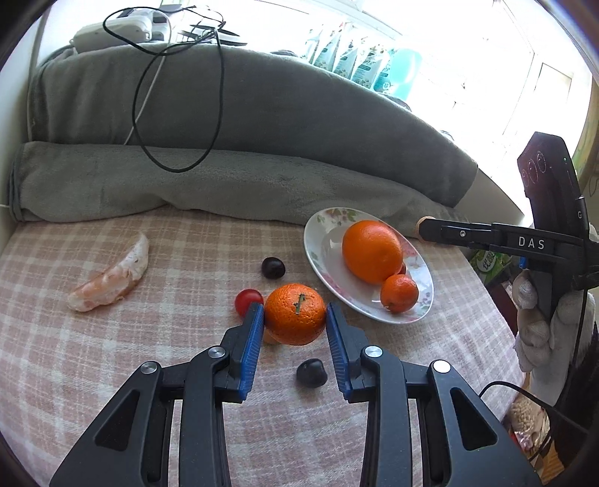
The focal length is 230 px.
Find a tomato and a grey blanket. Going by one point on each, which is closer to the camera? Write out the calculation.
Tomato: pixel (242, 298), depth ≈ 18.5 cm
Grey blanket: pixel (217, 181), depth ≈ 24.0 cm
Comparison: 18.5 < 24.0
Answer: tomato
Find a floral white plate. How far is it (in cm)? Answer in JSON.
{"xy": [325, 229], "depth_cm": 28.4}
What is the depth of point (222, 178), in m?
0.240
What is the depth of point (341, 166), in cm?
32.2
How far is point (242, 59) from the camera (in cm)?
18.8
